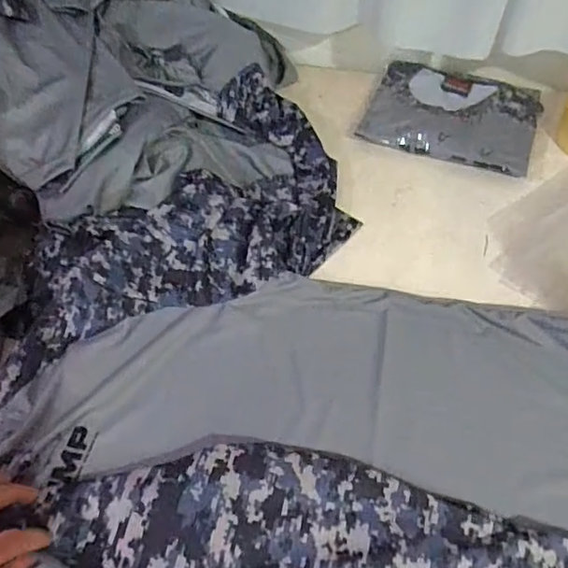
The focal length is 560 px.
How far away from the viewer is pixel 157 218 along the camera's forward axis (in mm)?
581

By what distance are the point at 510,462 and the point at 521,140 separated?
43.0cm

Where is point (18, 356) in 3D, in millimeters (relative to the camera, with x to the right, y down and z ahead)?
(-246, 67, 515)

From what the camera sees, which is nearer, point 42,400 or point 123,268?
point 42,400

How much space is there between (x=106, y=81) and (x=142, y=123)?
0.068m

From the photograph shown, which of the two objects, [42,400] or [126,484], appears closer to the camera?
[126,484]

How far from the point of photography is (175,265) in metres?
0.592

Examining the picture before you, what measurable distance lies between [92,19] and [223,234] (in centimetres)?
32.1

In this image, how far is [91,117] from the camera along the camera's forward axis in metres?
0.579

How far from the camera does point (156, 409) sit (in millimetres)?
506

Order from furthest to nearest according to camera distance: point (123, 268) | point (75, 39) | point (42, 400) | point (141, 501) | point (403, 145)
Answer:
1. point (403, 145)
2. point (75, 39)
3. point (123, 268)
4. point (42, 400)
5. point (141, 501)

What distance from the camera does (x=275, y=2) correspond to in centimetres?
77.5

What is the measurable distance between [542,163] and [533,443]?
0.376 m

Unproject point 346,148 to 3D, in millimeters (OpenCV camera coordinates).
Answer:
(80, -175, 715)

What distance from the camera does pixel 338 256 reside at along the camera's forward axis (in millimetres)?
613

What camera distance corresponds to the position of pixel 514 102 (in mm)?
758

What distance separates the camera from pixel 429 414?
1.642 feet

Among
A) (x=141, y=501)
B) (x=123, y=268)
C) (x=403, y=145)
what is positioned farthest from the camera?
(x=403, y=145)

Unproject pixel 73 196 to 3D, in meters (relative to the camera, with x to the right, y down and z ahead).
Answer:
(-0.213, -0.088, 0.562)

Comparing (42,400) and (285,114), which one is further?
(285,114)

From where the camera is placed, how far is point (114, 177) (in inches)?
22.65

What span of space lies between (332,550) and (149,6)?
0.690m

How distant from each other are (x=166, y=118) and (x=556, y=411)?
19.33 inches
